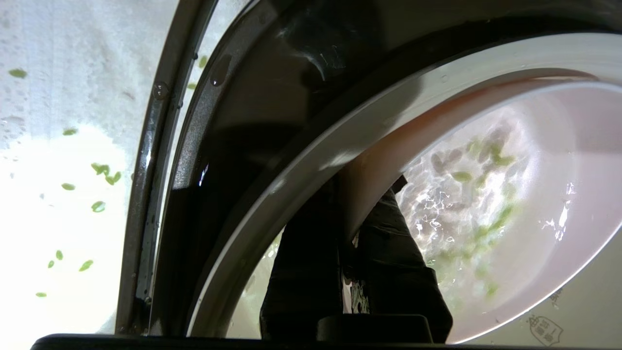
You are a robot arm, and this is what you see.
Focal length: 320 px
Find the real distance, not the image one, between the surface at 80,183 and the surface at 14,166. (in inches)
1.6 inches.
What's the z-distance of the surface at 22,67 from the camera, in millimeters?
204 millimeters.
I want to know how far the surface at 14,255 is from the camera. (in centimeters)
23.2 centimeters.
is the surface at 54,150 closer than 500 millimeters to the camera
Yes.
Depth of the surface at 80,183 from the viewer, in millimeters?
231 millimeters.
